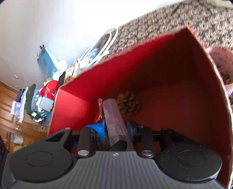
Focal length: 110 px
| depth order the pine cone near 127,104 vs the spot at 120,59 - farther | the pine cone near 127,104 |
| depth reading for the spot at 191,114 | 14.2cm |
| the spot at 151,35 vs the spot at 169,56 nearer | the spot at 169,56 |
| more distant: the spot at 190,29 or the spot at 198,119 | the spot at 198,119 |
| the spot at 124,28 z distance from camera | 42.5cm |
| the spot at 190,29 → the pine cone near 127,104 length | 17.2cm |
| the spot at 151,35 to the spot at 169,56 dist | 21.7cm |
